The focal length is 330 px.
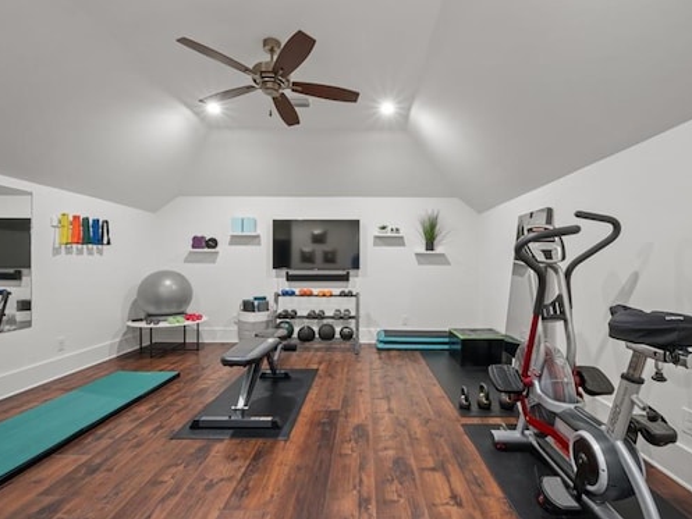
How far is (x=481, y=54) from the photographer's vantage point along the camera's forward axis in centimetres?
249

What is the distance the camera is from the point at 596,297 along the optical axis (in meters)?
2.52

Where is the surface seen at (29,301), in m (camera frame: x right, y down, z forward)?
(-3.17, 0.42, 3.53)

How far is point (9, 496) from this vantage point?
1.93 metres

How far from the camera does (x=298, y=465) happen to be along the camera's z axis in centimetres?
213

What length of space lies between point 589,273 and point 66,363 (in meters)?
5.35

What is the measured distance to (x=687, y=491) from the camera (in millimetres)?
1752

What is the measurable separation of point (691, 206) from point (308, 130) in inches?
157

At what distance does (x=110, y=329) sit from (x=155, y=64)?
336 cm

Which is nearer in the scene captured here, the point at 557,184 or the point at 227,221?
the point at 557,184

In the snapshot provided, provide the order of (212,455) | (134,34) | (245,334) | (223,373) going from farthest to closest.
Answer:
(245,334) > (223,373) > (134,34) > (212,455)

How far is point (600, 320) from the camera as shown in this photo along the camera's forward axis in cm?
248

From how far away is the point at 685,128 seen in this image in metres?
1.82

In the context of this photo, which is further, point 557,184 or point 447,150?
point 447,150

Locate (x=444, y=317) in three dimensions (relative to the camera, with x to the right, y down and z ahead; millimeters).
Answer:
(1627, 951, 5347)

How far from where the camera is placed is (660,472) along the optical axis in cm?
193

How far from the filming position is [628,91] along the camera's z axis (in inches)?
75.7

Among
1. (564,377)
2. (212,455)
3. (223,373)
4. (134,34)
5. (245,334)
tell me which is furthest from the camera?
(245,334)

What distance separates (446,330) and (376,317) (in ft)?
3.73

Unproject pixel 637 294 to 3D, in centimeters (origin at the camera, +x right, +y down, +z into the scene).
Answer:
(195, 23, 213)

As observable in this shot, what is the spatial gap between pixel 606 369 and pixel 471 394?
1.20 meters

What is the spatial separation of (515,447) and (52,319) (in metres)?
4.63

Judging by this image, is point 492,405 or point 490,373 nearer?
point 490,373
